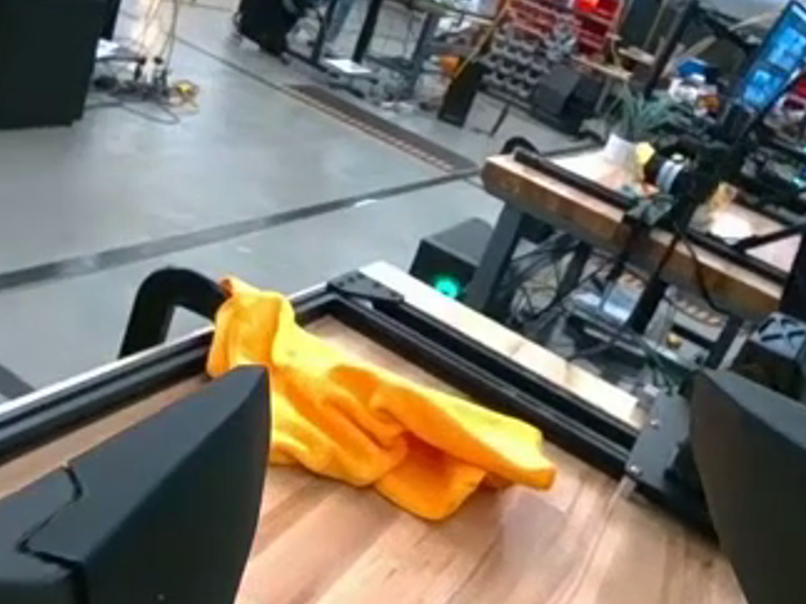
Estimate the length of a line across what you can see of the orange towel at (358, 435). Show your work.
Real size ≈ 8.1 cm
Opposite edges: (335, 480), (392, 372)
Size in the image = √((392 − 335)² + (480 − 372)²) = 122 px
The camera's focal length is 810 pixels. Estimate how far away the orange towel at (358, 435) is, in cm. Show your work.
Depth = focal length × real size ÷ size in the image = 810 × 8.1 ÷ 122 = 53.8 cm
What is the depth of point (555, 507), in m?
0.607
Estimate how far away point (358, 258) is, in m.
3.263
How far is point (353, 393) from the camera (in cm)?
55.2
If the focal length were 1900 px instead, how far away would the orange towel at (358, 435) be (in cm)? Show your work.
Depth = focal length × real size ÷ size in the image = 1900 × 8.1 ÷ 122 = 126.1 cm
